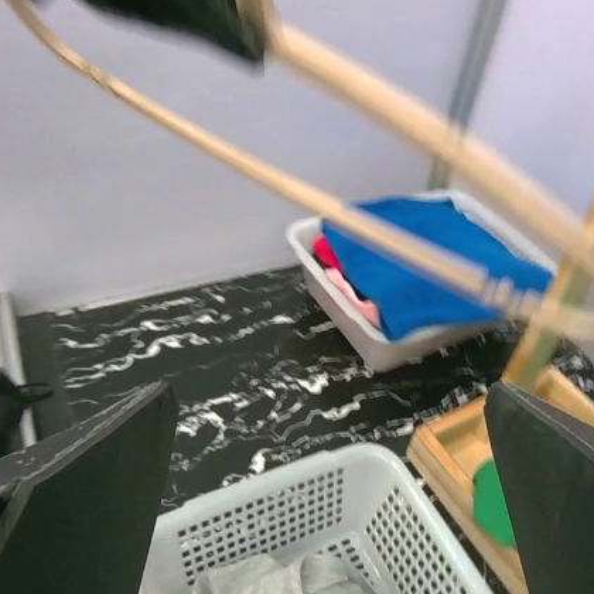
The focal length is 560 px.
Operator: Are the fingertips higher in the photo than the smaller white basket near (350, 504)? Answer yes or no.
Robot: Yes
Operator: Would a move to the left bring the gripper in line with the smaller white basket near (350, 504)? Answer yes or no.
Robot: No
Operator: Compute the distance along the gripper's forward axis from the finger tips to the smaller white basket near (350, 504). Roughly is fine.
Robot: 0.14 m
